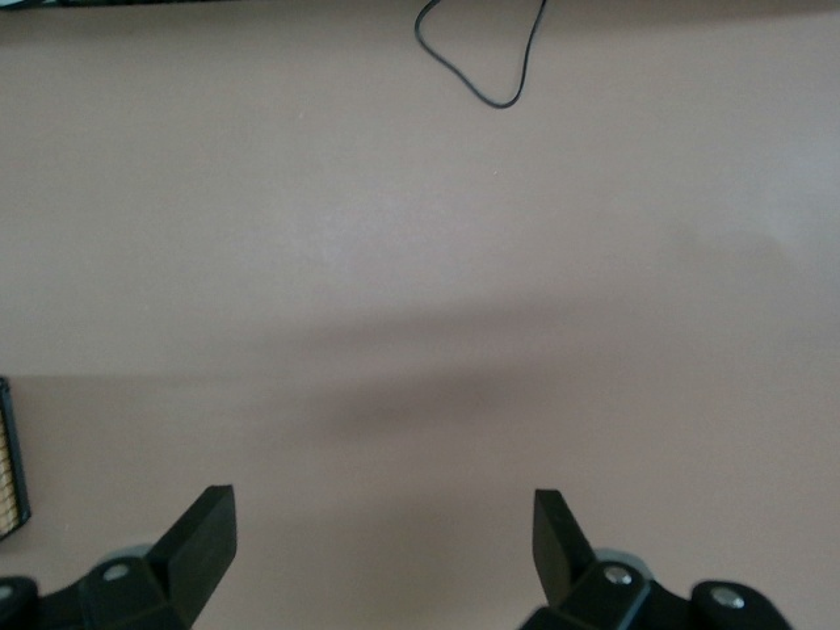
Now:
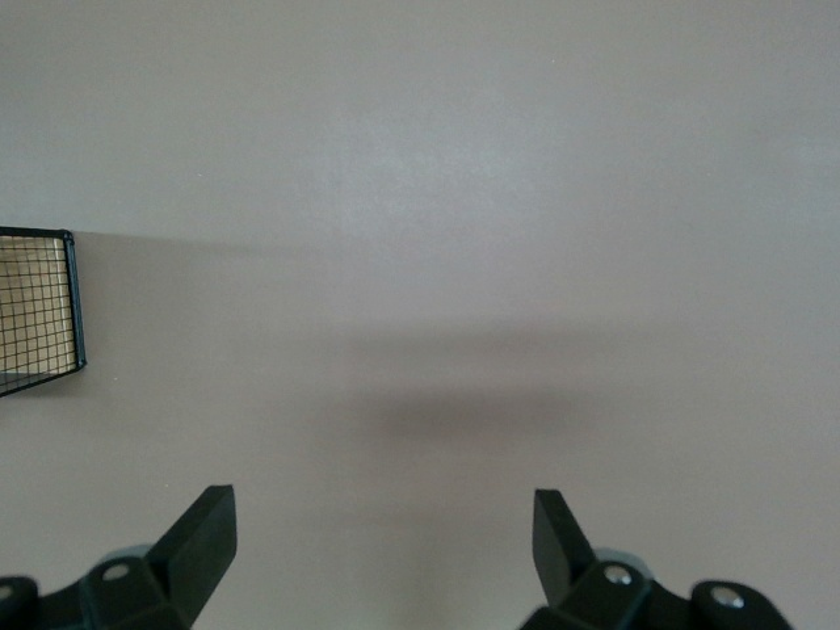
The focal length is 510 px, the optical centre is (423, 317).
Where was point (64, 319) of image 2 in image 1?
[4, 473]
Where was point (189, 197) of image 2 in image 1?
[136, 329]
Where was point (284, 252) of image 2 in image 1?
[242, 376]
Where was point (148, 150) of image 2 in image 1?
[87, 284]
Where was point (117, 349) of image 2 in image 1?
[67, 495]
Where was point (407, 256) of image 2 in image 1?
[369, 368]
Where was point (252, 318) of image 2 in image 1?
[214, 445]
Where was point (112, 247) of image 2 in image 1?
[53, 388]
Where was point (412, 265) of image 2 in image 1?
[375, 376]
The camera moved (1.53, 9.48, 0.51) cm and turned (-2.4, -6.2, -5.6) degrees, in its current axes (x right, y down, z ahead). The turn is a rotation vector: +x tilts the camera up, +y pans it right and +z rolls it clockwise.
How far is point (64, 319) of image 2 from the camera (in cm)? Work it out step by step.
In image 1: (4, 473)
Lens distortion: small
With the camera's turn undone = (4, 473) rotated by (2.4, 6.2, 5.6) degrees = (82, 404)
Disparity in y = 404 - 319 = 85 px
Pixels from centre = 404 - 317 = 87 px
Depth = (focal length × move down - pixels from centre × move ahead) / disparity = (510 × 9.48 - 87 × 0.51) / 85 = (4834.8 - 44.37) / 85 = 4790.43 / 85 = 56.4 cm
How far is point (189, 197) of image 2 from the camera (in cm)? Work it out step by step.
In image 1: (136, 329)
Lens distortion: small
With the camera's turn undone = (136, 329) rotated by (2.4, 6.2, 5.6) degrees = (206, 284)
Disparity in y = 284 - 197 = 87 px
Pixels from centre = 284 - 317 = -33 px
Depth = (focal length × move down - pixels from centre × move ahead) / disparity = (510 × 9.48 - (-33) × 0.51) / 87 = (4834.8 - (-16.83)) / 87 = 4851.63 / 87 = 55.8 cm
